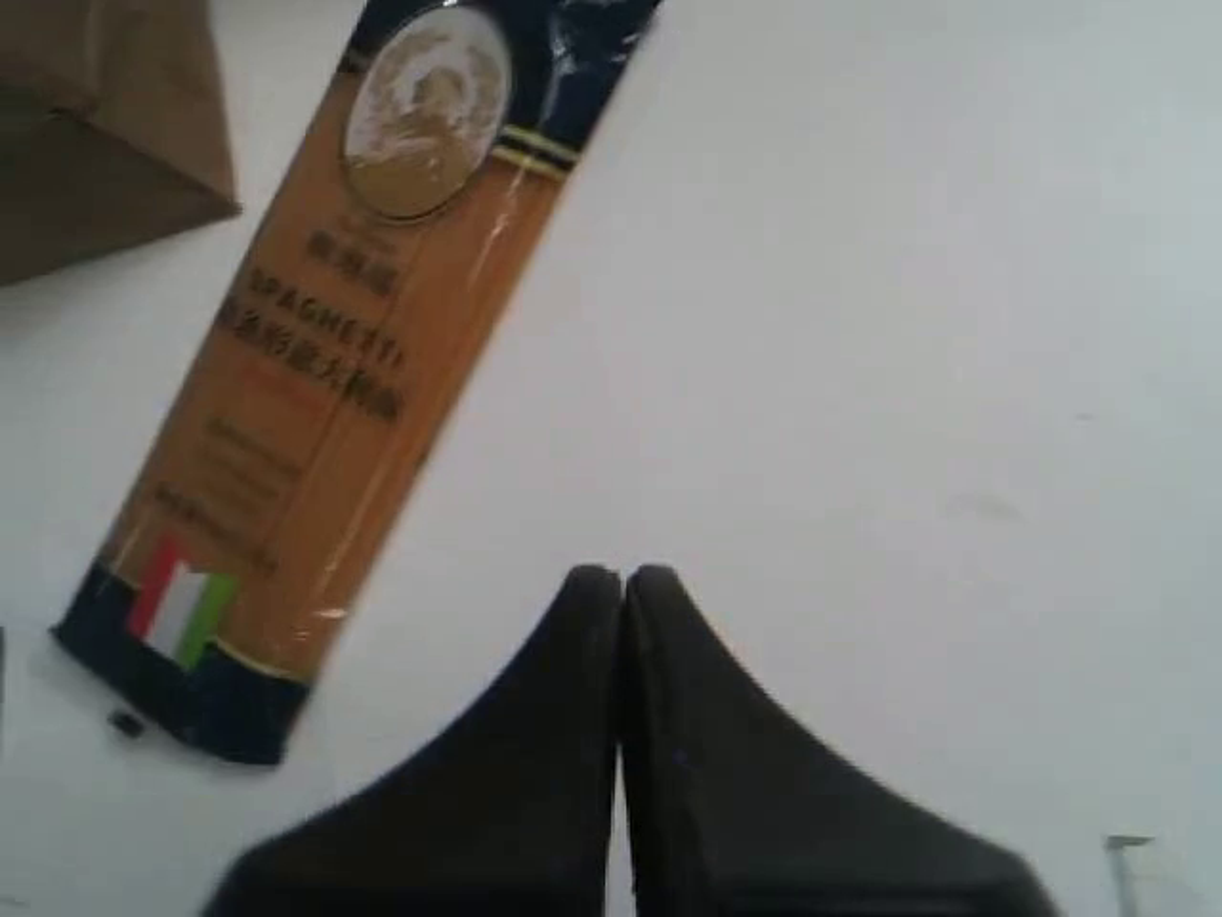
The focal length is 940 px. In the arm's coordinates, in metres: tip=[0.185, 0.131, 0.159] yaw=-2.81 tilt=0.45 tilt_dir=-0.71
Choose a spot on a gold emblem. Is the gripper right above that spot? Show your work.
Gold emblem: at (430, 106)
Going straight down, the gripper lands at: (736, 549)
Offset right in the picture ≈ -0.099 m
Offset up in the picture ≈ 0.137 m
Picture right, in the arm's axes = (cos(yaw), sin(yaw)) = (cos(-2.81), sin(-2.81)) = (-0.946, -0.326)
Picture up, in the arm's axes = (-sin(yaw), cos(yaw)) = (0.326, -0.946)
Move = offset right × picture right + offset up × picture up = -0.099 × (-0.946, -0.326) + 0.137 × (0.326, -0.946) = (0.138, -0.097) m
Goal = tip + move = (0.185, 0.131) + (0.138, -0.097) = (0.323, 0.034) m
Length of the move = √(0.138² + (-0.097)²) = 0.169 m
Lined up (within 0.02 m)? 0.169 ≥ 0.02, so no
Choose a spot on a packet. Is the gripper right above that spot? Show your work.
Packet: at (440, 153)
Going straight down, the gripper lands at: (736, 549)
Offset right in the picture ≈ -0.095 m
Offset up in the picture ≈ 0.121 m
Picture right, in the arm's axes = (cos(yaw), sin(yaw)) = (cos(-2.81), sin(-2.81)) = (-0.946, -0.326)
Picture up, in the arm's axes = (-sin(yaw), cos(yaw)) = (0.326, -0.946)
Move = offset right × picture right + offset up × picture up = -0.095 × (-0.946, -0.326) + 0.121 × (0.326, -0.946) = (0.129, -0.083) m
Goal = tip + move = (0.185, 0.131) + (0.129, -0.083) = (0.314, 0.048) m
Length of the move = √(0.129² + (-0.083)²) = 0.153 m
Lined up (within 0.02 m)? 0.153 ≥ 0.02, so no
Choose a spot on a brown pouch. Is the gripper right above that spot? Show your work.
Brown pouch: at (111, 106)
Going straight down, the gripper lands at: (736, 549)
Offset right in the picture ≈ -0.183 m
Offset up in the picture ≈ 0.128 m
Picture right, in the arm's axes = (cos(yaw), sin(yaw)) = (cos(-2.81), sin(-2.81)) = (-0.946, -0.326)
Picture up, in the arm's axes = (-sin(yaw), cos(yaw)) = (0.326, -0.946)
Move = offset right × picture right + offset up × picture up = -0.183 × (-0.946, -0.326) + 0.128 × (0.326, -0.946) = (0.215, -0.061) m
Goal = tip + move = (0.185, 0.131) + (0.215, -0.061) = (0.400, 0.070) m
Length of the move = √(0.215² + (-0.061)²) = 0.223 m
Lined up (within 0.02 m)? 0.223 ≥ 0.02, so no
